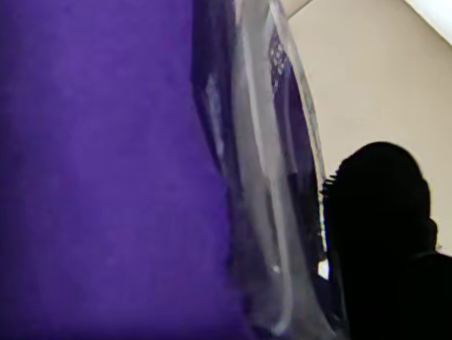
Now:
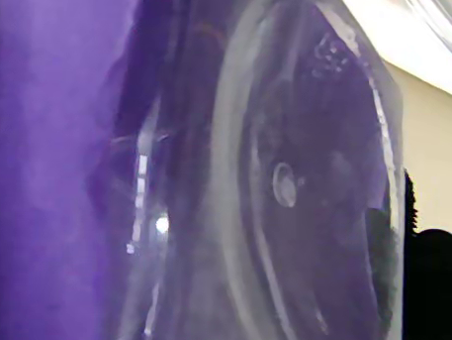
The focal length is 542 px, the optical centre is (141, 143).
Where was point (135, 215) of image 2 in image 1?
moved
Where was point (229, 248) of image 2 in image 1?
moved
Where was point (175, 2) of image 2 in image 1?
moved
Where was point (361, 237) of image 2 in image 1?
on the gripper
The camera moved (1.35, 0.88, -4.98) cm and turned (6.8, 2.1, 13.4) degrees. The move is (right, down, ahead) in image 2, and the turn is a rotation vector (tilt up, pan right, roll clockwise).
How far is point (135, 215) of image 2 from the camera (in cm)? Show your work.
In image 1: it moved, so can't triangulate
Estimated depth: about 6.0 cm
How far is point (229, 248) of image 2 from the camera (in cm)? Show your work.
In image 1: it moved, so can't triangulate
Estimated depth: about 6.8 cm
